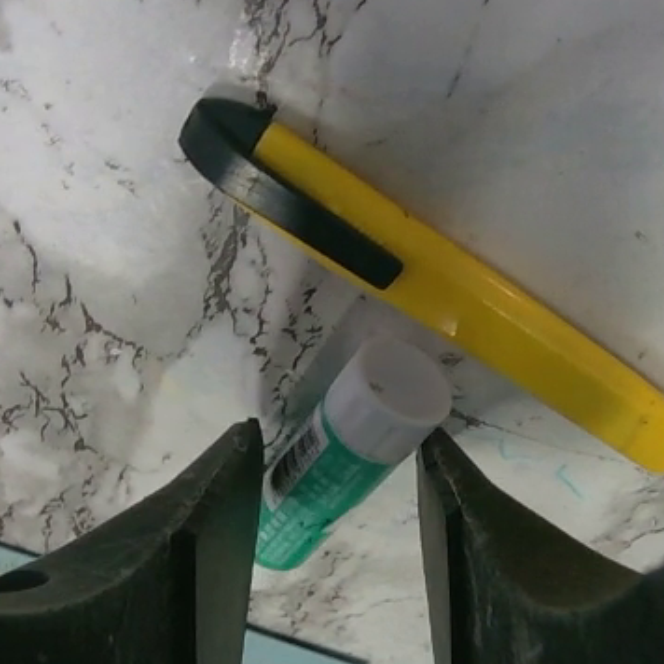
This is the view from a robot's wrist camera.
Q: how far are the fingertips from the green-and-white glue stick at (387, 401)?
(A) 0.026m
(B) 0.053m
A
